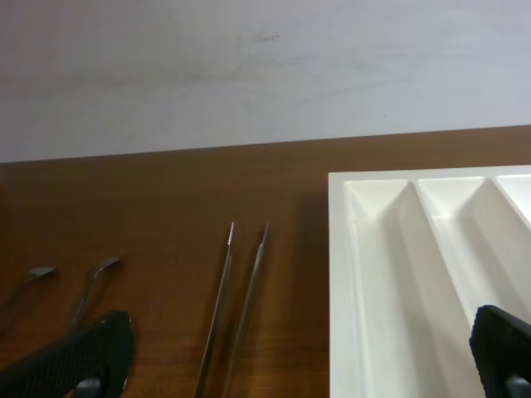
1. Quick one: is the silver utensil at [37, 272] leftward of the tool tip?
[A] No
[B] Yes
[B] Yes
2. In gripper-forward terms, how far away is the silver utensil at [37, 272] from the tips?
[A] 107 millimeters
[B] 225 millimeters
[B] 225 millimeters
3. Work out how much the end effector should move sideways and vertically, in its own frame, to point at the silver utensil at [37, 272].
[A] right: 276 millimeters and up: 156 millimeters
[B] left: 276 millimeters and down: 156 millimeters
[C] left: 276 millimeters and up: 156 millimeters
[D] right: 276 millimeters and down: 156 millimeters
[B] left: 276 millimeters and down: 156 millimeters
